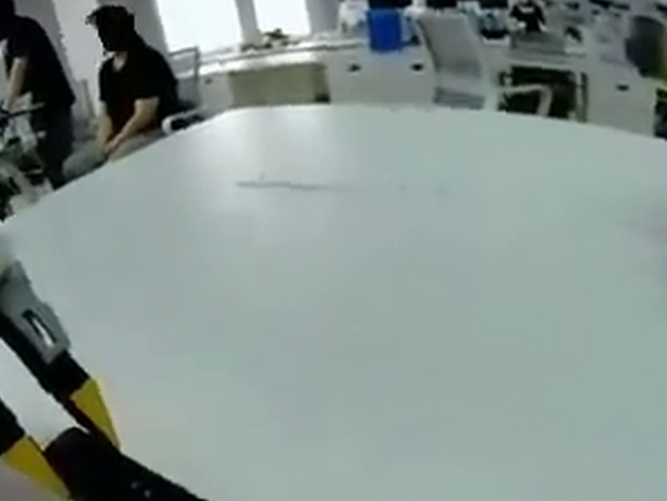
Which has the larger distance to the camera, the spot at pixel [412, 95] or the spot at pixel [303, 385]?
spot at pixel [412, 95]

how far away is the spot at pixel [175, 23] from the camera in this shot
Answer in inches. Number only.
158.2

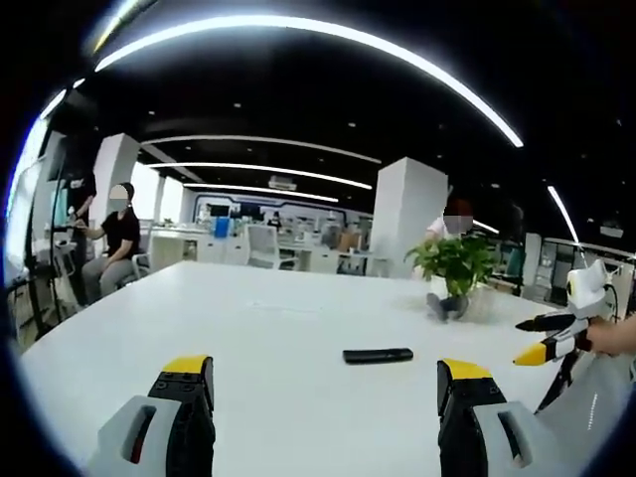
Which has the larger distance to the camera, the spot at pixel [291, 206] or the spot at pixel [381, 322]?
spot at pixel [291, 206]

how far away is the spot at pixel [208, 327] from the camera in this shot
Answer in inches. Number only.
15.4

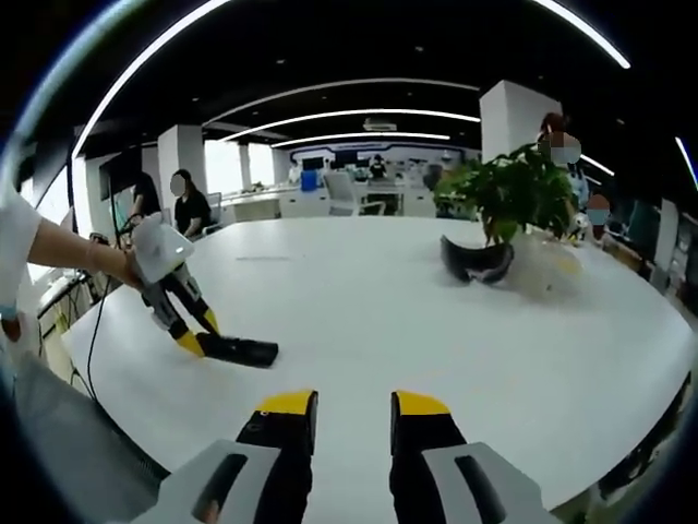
Which has the larger distance to the camera, the spot at pixel [395, 156] or the spot at pixel [268, 324]?
spot at pixel [395, 156]

how far away is the spot at pixel [191, 324] from the camera in this shot
Answer in inches. Number only.
13.7

